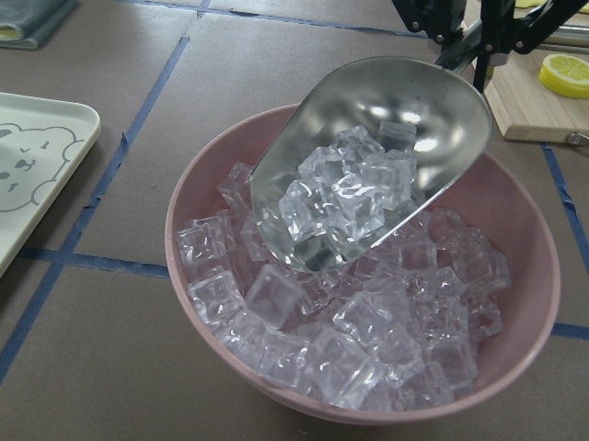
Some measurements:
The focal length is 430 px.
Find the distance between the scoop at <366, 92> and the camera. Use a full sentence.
The distance from the camera to the scoop at <366, 92> is 25.4 centimetres.
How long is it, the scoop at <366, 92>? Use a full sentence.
Based on the photo, the length of the scoop at <366, 92> is estimated at 14.5 centimetres.
